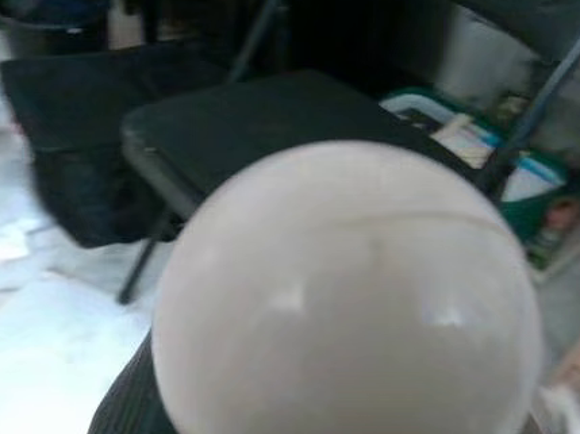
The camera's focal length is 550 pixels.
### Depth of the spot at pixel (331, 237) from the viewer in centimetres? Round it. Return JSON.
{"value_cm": 6}

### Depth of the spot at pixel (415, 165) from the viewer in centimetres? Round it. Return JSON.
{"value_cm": 7}

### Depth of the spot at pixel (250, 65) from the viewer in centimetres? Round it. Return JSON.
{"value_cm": 85}

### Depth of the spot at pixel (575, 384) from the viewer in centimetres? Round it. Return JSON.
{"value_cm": 94}

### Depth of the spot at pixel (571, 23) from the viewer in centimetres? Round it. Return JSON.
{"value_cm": 55}

